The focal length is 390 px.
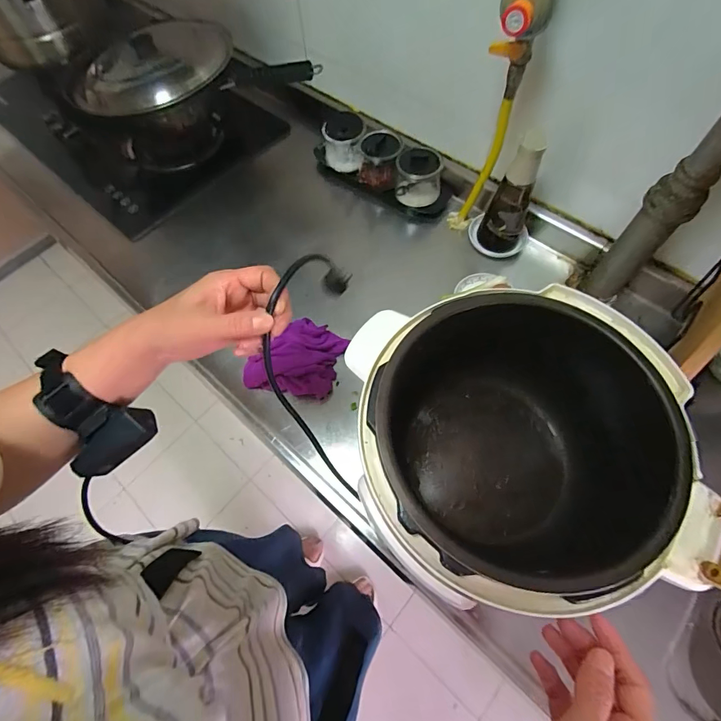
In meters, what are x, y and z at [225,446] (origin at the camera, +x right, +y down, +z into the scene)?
(-0.489, 0.308, 1.432)

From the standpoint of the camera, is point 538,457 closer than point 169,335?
No

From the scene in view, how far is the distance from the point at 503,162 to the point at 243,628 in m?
0.78

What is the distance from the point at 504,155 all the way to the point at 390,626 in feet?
4.16

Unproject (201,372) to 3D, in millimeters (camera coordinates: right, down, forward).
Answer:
(-247, 18, 612)

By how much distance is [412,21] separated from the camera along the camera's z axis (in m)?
0.92

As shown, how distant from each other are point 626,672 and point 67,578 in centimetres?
35.5

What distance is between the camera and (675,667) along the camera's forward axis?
0.46 m

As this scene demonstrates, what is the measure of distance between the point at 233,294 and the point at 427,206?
0.55m

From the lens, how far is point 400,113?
1200 mm

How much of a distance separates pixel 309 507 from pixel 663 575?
3.826 feet

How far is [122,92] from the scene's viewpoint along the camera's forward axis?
0.73 meters

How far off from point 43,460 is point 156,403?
48.36 inches

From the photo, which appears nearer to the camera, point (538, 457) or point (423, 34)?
point (538, 457)

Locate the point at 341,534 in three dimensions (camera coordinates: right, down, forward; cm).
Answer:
(-6.2, 55.4, 128.0)

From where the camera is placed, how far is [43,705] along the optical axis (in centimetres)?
17.4

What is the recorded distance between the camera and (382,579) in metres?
1.23

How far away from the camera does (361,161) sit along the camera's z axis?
2.614ft

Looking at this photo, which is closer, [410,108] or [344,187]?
[344,187]

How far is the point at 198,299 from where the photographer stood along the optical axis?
1.088 ft

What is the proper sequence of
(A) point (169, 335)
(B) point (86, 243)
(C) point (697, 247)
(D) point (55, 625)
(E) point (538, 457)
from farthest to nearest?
(B) point (86, 243) > (C) point (697, 247) > (E) point (538, 457) > (A) point (169, 335) > (D) point (55, 625)

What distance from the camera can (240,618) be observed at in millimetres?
351

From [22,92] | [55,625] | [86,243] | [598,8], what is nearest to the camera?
[55,625]
